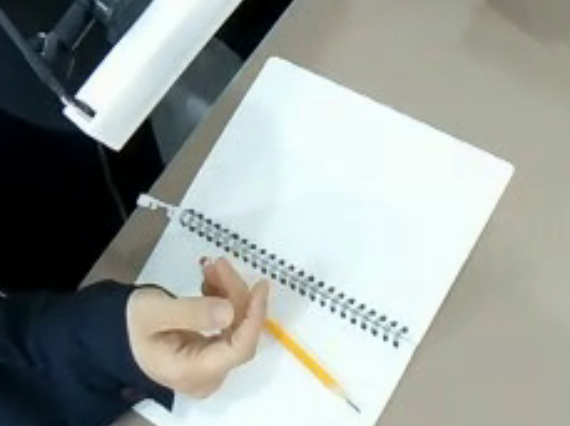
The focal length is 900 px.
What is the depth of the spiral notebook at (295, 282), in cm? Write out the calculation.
Physical span ≈ 22.0 cm
Endpoints: (144, 199), (415, 348)
Apparent span = √((415 − 144)² + (348 − 199)²) = 309 px
Distance from the camera = focal length × physical span ÷ apparent span = 900 × 22.0 ÷ 309 = 64.1 cm
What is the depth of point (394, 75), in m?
0.666
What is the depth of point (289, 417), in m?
0.578
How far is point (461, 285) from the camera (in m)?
0.604
